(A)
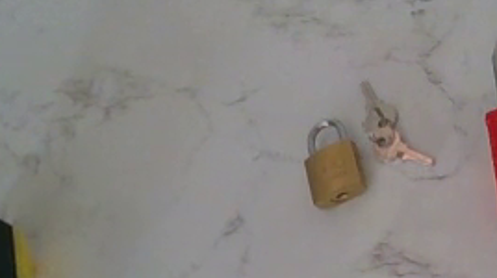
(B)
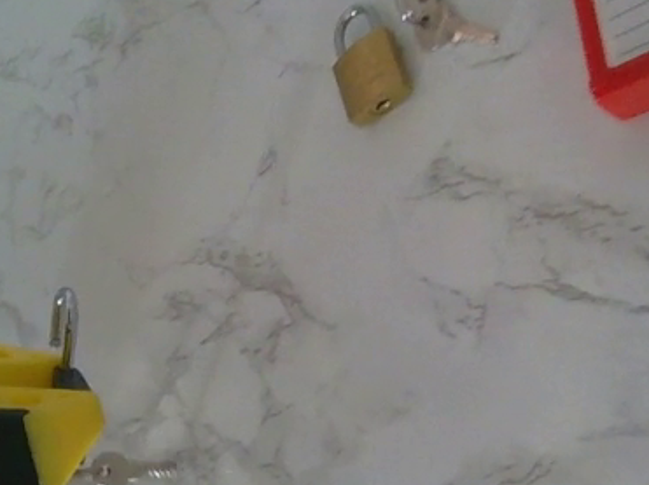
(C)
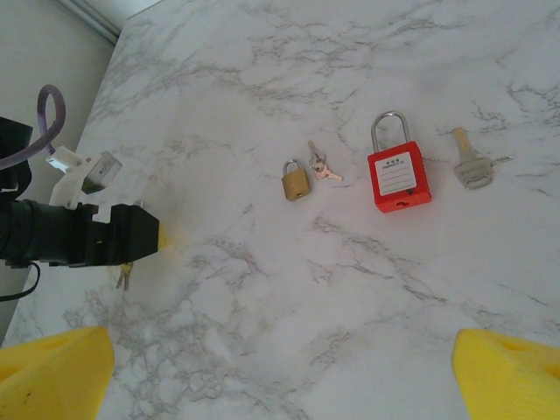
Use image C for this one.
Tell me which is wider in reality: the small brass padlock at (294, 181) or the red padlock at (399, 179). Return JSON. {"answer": "red padlock"}
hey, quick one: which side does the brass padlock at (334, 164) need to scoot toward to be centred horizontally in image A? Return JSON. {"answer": "left"}
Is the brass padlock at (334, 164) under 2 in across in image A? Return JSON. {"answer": true}
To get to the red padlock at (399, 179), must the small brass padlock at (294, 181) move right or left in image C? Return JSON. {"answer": "right"}
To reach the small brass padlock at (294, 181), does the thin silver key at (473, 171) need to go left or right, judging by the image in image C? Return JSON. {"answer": "left"}
